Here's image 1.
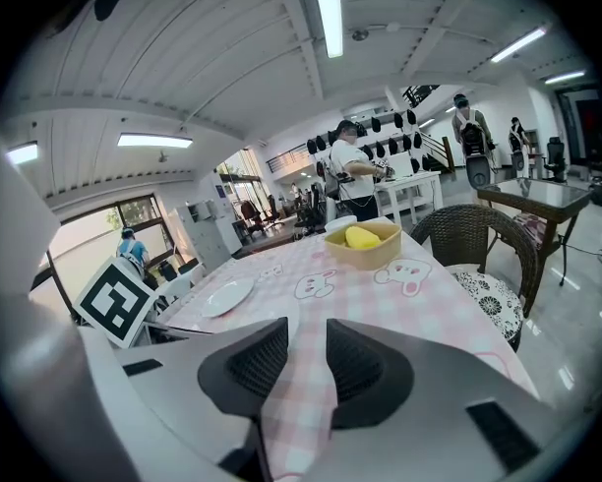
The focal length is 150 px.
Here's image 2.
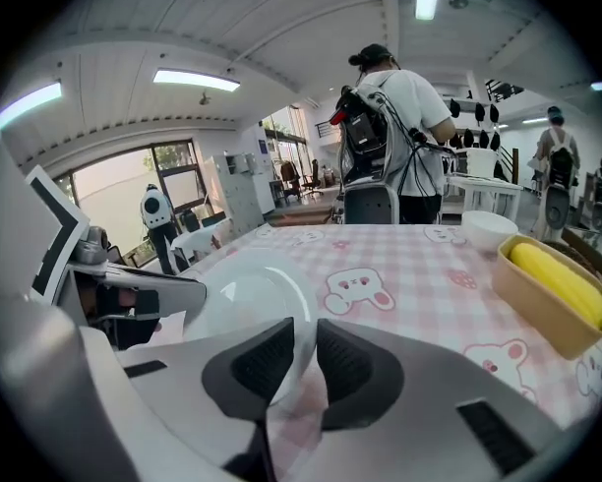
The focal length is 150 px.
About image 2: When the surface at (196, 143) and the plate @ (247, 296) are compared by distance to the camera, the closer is the plate @ (247, 296).
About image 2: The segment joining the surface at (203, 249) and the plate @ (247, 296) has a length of 1.38 m.
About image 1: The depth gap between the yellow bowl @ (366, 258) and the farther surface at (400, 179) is 1.03 m.
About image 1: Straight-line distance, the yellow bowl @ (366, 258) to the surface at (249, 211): 4.98 m.
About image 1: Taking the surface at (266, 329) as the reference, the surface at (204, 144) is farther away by 2.47 m.
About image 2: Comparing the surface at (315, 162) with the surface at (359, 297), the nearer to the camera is the surface at (359, 297).
